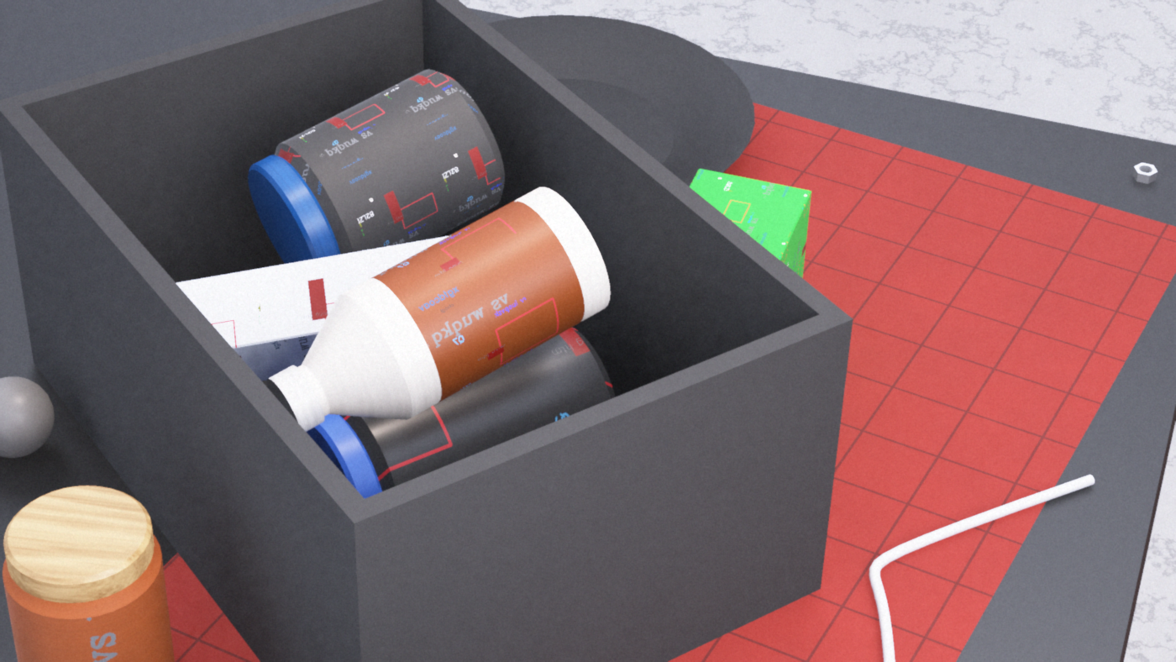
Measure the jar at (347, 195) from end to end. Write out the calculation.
Actual size ≈ 13.0 cm
Endpoints: (269, 235), (487, 125)
Apparent size = √((487 - 269)² + (235 - 125)²) = 244 px
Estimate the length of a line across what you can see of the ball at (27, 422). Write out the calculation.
Actual size ≈ 4.0 cm
Endpoints: (27, 379), (27, 454)
Apparent size = 454 - 379 = 75 px
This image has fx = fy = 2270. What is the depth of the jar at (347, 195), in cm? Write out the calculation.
Distance = focal length × actual size / apparent size = 2270 × 13.0 / 244 = 120.9 cm
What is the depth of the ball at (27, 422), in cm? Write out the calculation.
Distance = focal length × actual size / apparent size = 2270 × 4.0 / 75 = 121.1 cm
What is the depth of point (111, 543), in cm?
100.0
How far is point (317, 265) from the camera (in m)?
1.15
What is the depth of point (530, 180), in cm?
123.6
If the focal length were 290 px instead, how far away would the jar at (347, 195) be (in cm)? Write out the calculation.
Distance = focal length × actual size / apparent size = 290 × 13.0 / 244 = 15.5 cm
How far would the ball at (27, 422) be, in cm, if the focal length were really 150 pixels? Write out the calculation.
Distance = focal length × actual size / apparent size = 150 × 4.0 / 75 = 8.0 cm
